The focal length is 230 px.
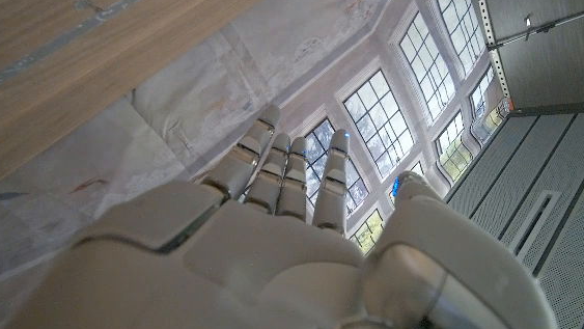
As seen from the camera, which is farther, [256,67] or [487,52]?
[487,52]

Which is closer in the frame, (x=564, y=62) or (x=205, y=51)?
(x=205, y=51)

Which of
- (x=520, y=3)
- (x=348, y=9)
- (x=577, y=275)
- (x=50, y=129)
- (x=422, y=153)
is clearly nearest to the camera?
(x=50, y=129)

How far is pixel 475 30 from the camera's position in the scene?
814mm

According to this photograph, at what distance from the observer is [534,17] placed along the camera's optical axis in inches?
52.68

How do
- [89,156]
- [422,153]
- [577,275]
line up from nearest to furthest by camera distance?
[89,156]
[422,153]
[577,275]

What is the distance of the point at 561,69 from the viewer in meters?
1.409

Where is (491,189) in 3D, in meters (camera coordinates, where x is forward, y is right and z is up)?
(1.521, 1.393, -0.161)

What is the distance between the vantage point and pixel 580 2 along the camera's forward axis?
116.9 centimetres

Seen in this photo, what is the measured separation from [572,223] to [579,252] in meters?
0.158

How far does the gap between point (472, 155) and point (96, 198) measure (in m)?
1.210

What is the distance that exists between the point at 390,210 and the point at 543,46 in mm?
1688

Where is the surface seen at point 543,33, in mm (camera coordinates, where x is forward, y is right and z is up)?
(1362, 1602, 770)

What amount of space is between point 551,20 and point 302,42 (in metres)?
1.779

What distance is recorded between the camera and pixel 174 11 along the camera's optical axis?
1.095 feet

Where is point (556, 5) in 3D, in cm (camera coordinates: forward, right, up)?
(124.2, 154.5, 85.6)

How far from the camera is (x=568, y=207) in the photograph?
116.2cm

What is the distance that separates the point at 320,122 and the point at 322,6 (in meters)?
0.284

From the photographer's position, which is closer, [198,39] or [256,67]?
[198,39]

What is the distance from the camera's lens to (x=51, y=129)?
0.388m

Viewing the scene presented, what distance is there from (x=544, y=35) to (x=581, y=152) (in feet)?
2.331

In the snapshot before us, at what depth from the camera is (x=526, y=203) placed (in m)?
1.312

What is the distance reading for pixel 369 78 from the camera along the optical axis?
26.06 inches
